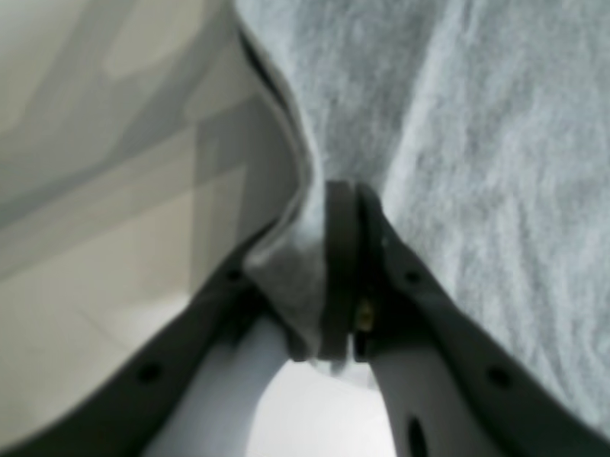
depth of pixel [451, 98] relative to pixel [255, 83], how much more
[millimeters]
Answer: 25 mm
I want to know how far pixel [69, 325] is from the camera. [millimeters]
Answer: 105 mm
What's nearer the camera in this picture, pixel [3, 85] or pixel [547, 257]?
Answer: pixel [3, 85]
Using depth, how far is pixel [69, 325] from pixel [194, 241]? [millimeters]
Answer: 37 mm
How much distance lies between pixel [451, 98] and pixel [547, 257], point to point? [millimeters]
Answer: 78 mm
